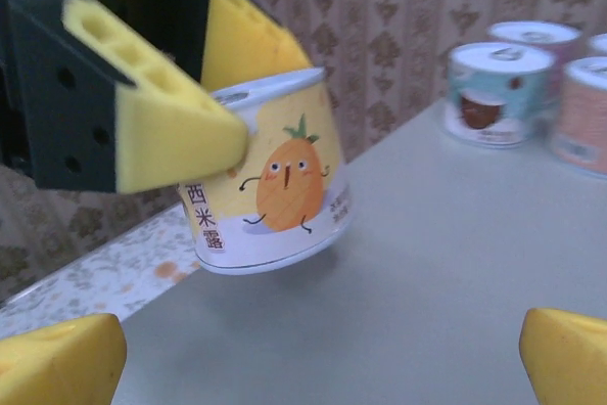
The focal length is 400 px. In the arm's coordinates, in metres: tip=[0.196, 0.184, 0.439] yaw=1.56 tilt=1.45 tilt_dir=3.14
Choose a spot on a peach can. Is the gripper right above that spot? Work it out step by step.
Peach can: at (597, 130)
Spot straight below the gripper: below the image
Error right in the image ≈ 0.185 m
Error up in the image ≈ 0.180 m
Image right, in the arm's axes = (cos(yaw), sin(yaw)) = (cos(1.56), sin(1.56)) = (0.011, 1.000)
Image up, in the arm's axes = (-sin(yaw), cos(yaw)) = (-1.000, 0.011)
Move = error right · image right + error up · image up = 0.185 · (0.011, 1.000) + 0.180 · (-1.000, 0.011) = (-0.178, 0.187) m
New position = tip + move = (0.196, 0.184) + (-0.178, 0.187) = (0.018, 0.371) m
Length of the move = √((-0.178)² + 0.187²) = 0.258 m
Lined up (within 0.02 m)? 0.258 ≥ 0.02, so no
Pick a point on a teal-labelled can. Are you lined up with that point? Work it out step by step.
Teal-labelled can: at (497, 79)
Spot straight below the gripper: below the image
Error right in the image ≈ 0.131 m
Error up in the image ≈ 0.222 m
Image right, in the arm's axes = (cos(yaw), sin(yaw)) = (cos(1.56), sin(1.56)) = (0.011, 1.000)
Image up, in the arm's axes = (-sin(yaw), cos(yaw)) = (-1.000, 0.011)
Move = error right · image right + error up · image up = 0.131 · (0.011, 1.000) + 0.222 · (-1.000, 0.011) = (-0.221, 0.133) m
New position = tip + move = (0.196, 0.184) + (-0.221, 0.133) = (-0.025, 0.317) m
Length of the move = √((-0.221)² + 0.133²) = 0.258 m
Lined up (within 0.02 m)? 0.258 ≥ 0.02, so no
